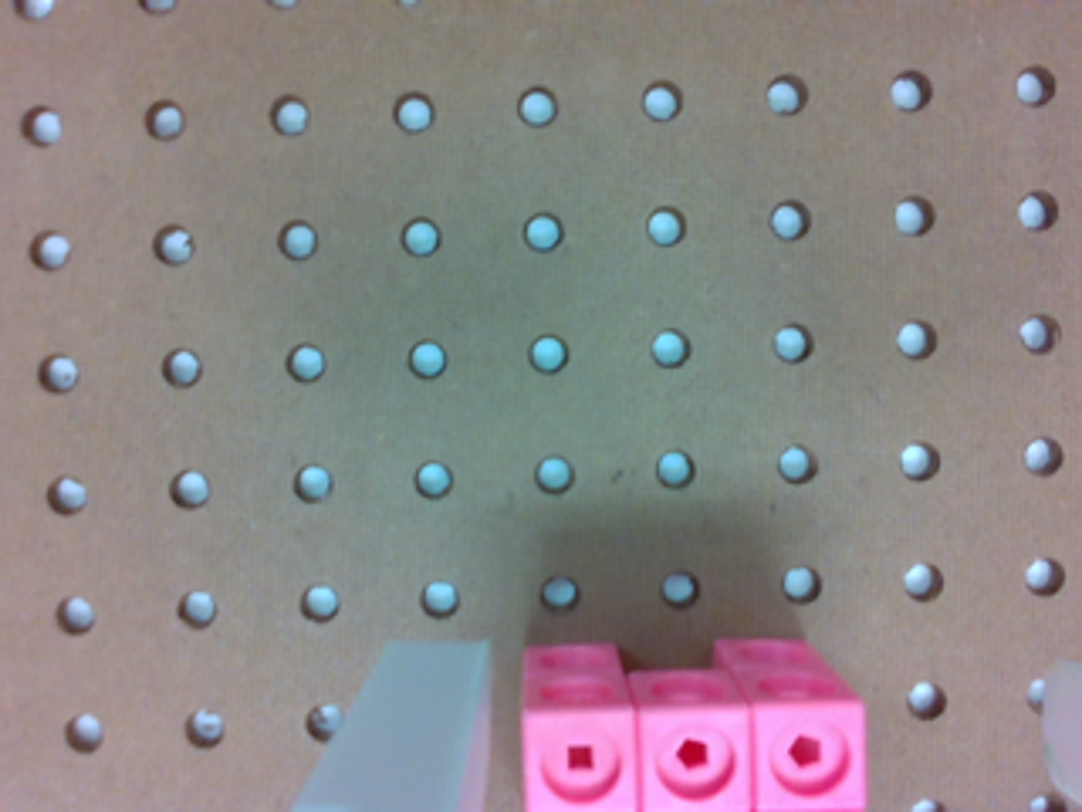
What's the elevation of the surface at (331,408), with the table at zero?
0.000 m.
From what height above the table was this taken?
0.216 m.
